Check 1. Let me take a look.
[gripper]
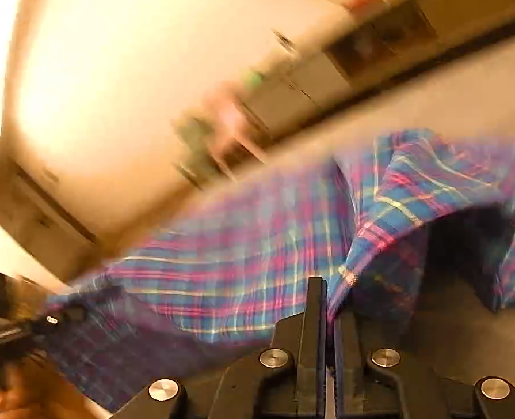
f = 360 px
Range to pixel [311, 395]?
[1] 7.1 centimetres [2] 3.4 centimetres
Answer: 1
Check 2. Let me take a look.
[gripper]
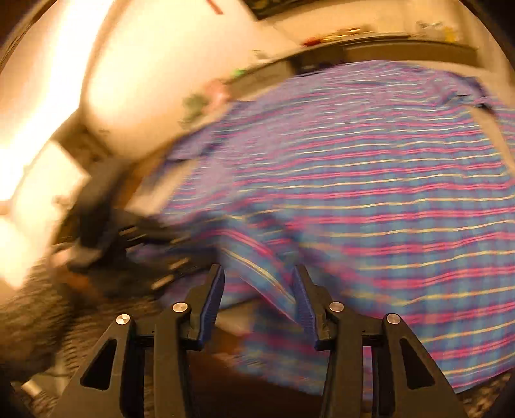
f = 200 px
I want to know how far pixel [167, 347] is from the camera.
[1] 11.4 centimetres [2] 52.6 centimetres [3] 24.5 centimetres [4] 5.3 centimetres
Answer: 4
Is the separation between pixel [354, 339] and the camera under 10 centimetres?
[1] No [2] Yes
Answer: 2
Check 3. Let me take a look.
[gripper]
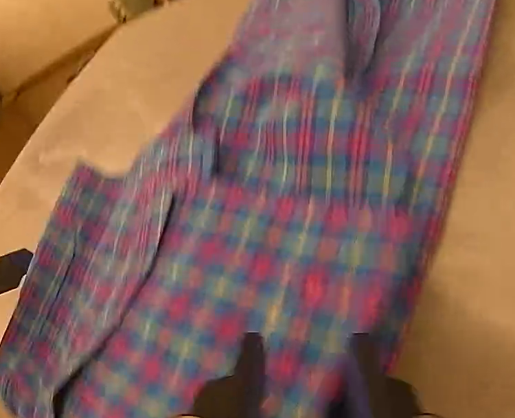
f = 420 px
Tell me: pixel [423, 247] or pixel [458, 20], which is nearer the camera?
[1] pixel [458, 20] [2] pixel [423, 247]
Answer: 2
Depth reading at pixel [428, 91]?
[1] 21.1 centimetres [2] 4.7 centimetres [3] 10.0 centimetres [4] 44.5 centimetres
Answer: 1
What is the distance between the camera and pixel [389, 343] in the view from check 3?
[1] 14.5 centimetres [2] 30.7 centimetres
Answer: 1
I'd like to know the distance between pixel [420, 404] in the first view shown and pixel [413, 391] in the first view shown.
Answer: 0.4 centimetres.
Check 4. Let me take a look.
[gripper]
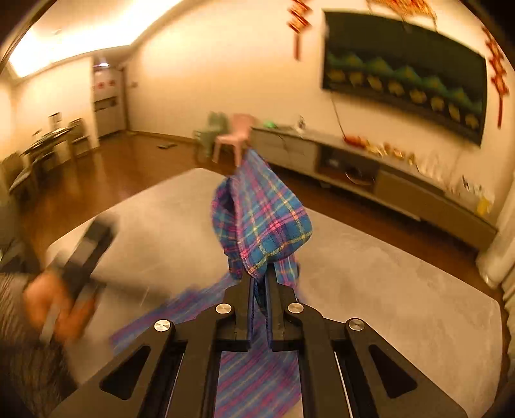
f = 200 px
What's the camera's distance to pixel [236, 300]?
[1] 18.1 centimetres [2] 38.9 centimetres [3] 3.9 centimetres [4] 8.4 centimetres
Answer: 4
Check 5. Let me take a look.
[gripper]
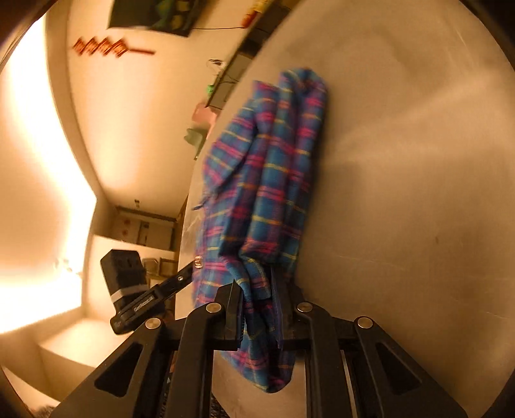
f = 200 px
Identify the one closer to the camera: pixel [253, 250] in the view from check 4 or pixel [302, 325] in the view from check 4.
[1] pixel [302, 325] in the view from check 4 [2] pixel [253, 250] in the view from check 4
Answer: 1
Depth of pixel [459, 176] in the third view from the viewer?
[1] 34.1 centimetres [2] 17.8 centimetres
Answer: 2
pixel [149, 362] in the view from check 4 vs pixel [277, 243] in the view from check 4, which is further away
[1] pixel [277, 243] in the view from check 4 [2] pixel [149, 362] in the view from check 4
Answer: 1
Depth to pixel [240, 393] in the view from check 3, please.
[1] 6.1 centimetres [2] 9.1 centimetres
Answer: 2
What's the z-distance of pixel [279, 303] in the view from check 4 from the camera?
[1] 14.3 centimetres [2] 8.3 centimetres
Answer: 2
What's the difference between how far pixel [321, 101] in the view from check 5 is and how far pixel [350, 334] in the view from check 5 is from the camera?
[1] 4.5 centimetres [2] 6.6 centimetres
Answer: 2
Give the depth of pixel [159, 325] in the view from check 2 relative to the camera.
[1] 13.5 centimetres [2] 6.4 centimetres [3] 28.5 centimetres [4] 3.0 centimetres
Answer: 2
